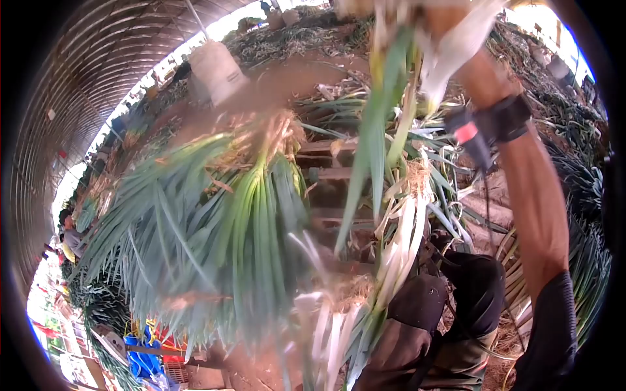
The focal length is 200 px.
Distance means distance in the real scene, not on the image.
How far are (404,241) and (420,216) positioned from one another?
7.6cm

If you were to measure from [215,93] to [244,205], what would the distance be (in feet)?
6.864

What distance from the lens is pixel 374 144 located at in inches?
12.81

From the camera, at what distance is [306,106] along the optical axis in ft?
4.546

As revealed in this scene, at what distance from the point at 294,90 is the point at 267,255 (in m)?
1.541

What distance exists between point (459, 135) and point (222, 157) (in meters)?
0.613

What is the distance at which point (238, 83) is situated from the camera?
1889mm

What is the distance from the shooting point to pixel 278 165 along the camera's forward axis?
2.103 feet

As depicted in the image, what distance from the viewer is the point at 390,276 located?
0.488 metres

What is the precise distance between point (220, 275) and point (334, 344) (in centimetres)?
31.3

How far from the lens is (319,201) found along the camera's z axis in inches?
38.85

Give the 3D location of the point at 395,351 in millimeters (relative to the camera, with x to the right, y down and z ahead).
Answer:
(183, 329, 328)

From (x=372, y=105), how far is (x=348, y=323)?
451mm

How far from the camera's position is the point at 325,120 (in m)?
1.239

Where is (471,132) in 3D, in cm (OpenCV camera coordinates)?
(15.9, -7.1, 14.5)

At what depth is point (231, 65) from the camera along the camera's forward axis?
174.8 cm

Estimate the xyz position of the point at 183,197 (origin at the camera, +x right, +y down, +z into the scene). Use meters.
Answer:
(-0.322, -0.015, 0.424)

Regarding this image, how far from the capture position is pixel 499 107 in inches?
4.04
